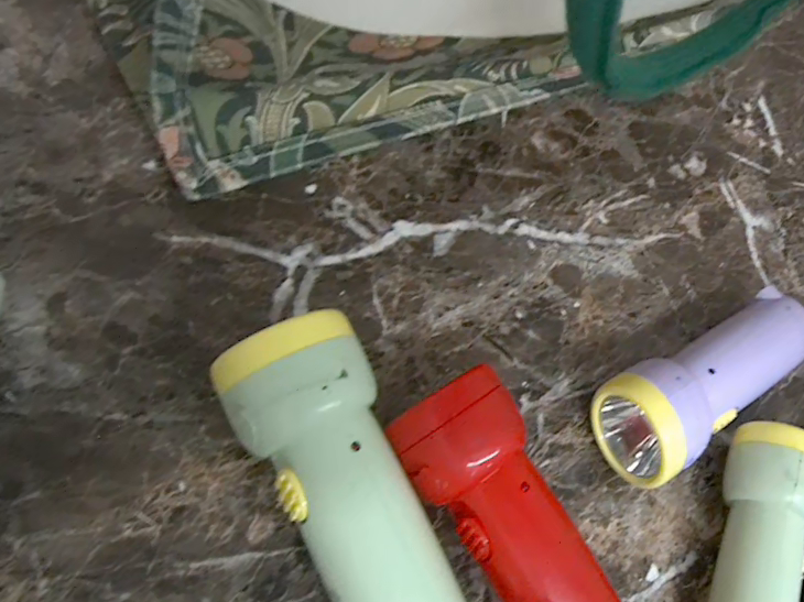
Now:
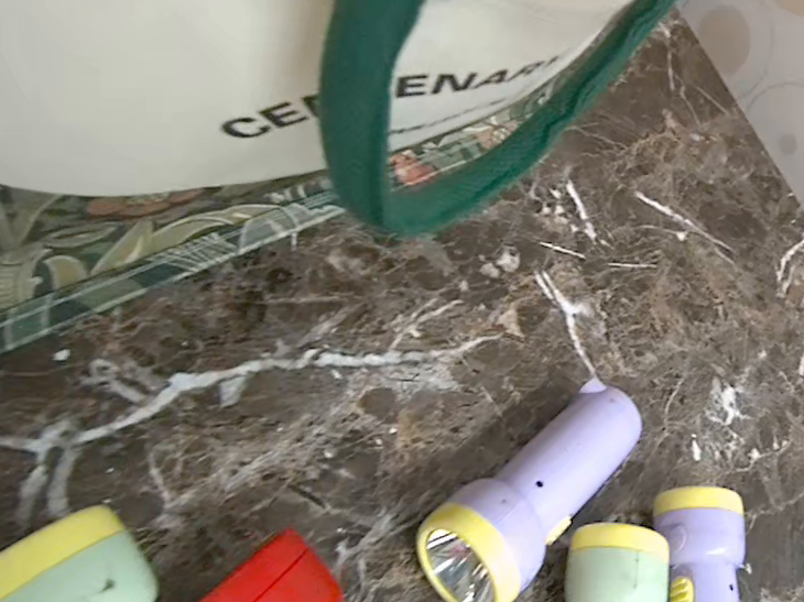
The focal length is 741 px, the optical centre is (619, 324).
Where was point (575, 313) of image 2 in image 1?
[755, 225]
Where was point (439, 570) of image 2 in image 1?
[609, 436]
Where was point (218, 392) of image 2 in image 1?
[431, 242]
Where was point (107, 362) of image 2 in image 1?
[345, 201]
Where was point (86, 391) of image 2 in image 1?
[328, 222]
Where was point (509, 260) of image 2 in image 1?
[696, 164]
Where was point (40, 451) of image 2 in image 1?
[290, 266]
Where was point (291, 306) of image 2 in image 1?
[497, 177]
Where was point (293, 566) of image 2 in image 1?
[488, 395]
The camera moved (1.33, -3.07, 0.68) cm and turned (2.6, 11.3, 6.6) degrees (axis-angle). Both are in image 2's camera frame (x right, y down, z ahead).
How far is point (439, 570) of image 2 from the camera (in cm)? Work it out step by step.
Match in image 1: (609, 436)
Lens distortion: small, but non-square pixels can throw off triangulation
Depth ~ 30.0 cm
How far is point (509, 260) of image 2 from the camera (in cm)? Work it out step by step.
Match in image 1: (696, 164)
Lens distortion: small, but non-square pixels can throw off triangulation
Depth ~ 40.3 cm
